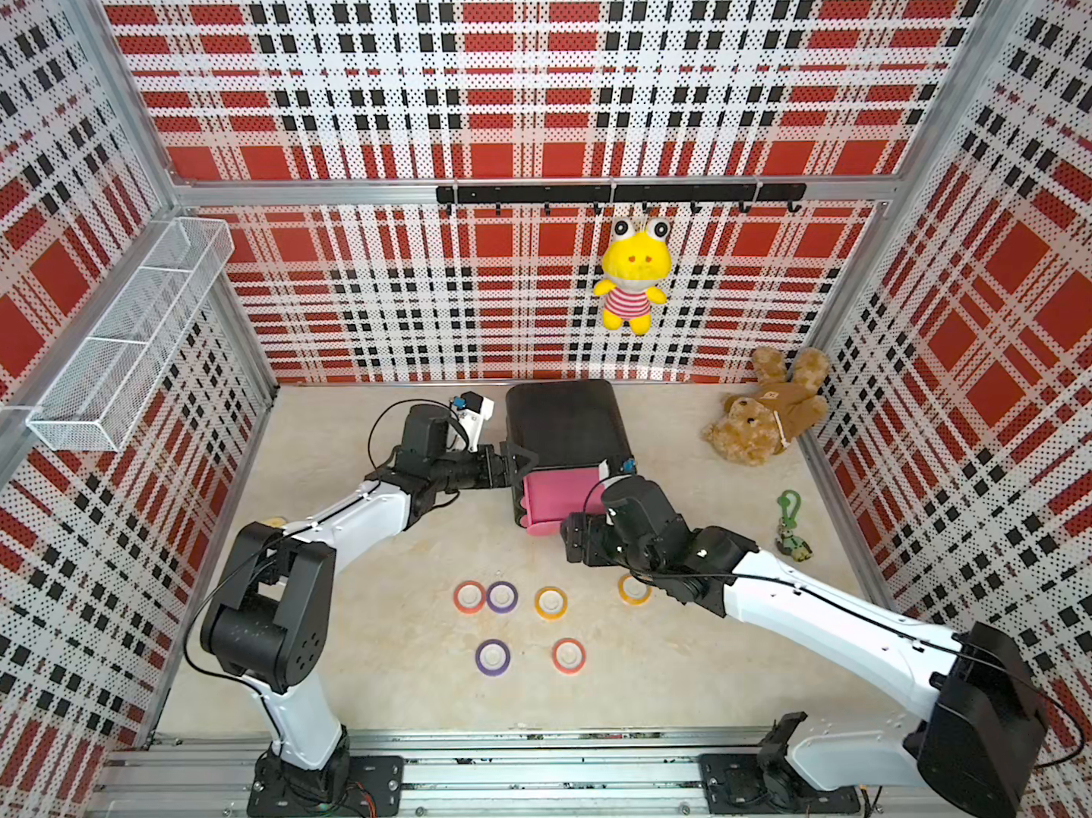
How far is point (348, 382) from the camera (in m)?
1.295
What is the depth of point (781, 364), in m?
1.181
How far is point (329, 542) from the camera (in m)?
0.527
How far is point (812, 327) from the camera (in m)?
1.158
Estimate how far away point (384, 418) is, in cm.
79.6
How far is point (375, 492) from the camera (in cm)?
65.5
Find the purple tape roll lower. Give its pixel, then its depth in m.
(493, 655), 0.866 m
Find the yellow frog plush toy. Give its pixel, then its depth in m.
(635, 265), 0.937 m
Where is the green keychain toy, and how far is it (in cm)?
(790, 498), 104.7 cm
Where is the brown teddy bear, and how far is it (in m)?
(749, 429), 1.042 m
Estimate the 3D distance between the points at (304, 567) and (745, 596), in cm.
41.2
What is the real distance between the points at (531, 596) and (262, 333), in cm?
78.6
